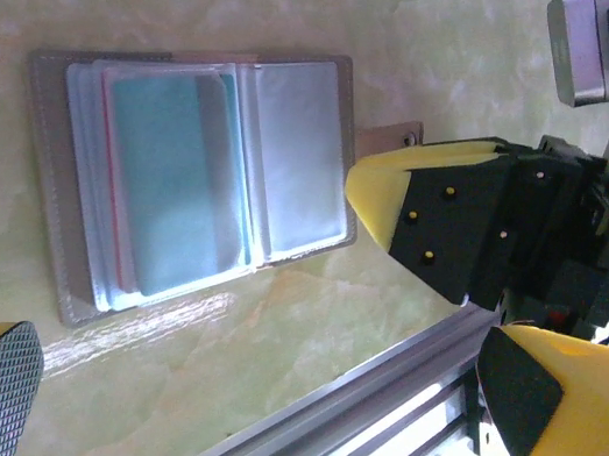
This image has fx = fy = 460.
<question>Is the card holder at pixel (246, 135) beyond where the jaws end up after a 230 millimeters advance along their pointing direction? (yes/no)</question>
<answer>no</answer>
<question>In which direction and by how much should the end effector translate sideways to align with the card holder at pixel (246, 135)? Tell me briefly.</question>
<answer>Just about 7 millimeters to the left.</answer>
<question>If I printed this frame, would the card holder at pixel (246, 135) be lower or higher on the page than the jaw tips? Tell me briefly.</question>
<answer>In the frame, the card holder at pixel (246, 135) appears higher than the jaw tips.</answer>
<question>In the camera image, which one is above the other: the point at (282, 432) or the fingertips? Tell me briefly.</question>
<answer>In the camera image, the fingertips are above the point at (282, 432).</answer>
